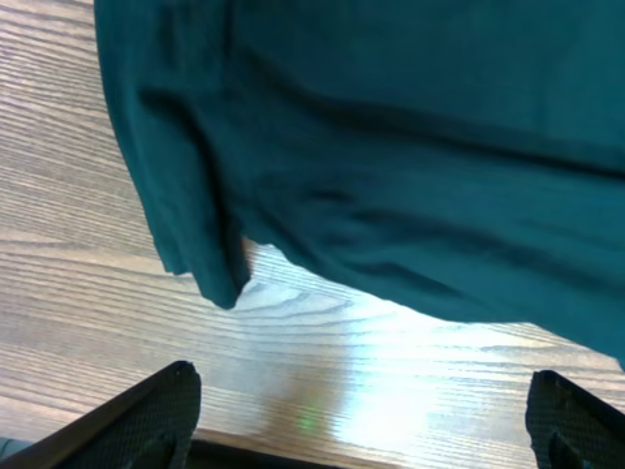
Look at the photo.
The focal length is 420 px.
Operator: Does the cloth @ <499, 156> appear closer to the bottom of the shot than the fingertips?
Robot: no
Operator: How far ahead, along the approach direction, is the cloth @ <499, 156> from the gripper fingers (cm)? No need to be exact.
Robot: 15
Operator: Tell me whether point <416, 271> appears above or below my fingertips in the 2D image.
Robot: above
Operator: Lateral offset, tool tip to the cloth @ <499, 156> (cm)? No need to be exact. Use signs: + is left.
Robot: -7
